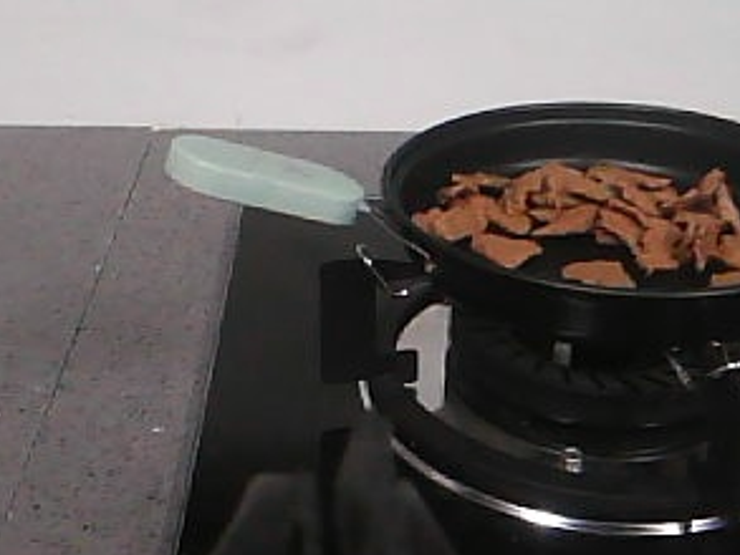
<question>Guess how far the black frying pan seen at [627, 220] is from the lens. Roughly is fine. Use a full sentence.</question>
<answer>By my estimate, the black frying pan seen at [627, 220] is 44cm from the camera.</answer>
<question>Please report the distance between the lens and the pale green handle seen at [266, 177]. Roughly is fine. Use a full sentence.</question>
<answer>From where the picture was taken, the pale green handle seen at [266, 177] is about 38cm away.</answer>
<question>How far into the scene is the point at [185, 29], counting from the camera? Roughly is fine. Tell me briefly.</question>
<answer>Measured from the camera, the point at [185, 29] is 69cm away.</answer>
